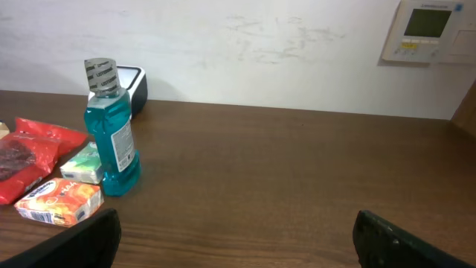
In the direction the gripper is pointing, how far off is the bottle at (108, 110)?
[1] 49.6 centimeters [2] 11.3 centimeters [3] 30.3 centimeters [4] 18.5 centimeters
[4]
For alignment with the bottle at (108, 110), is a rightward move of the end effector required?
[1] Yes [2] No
[2]
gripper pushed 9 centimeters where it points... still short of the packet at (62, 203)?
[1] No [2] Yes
[2]
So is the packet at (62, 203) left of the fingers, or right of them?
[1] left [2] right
[1]
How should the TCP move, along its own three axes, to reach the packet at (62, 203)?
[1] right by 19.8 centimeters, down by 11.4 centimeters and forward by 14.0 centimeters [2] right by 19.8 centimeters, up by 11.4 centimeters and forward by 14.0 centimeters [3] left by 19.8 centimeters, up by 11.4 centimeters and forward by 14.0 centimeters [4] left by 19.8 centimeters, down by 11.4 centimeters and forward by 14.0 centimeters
[4]
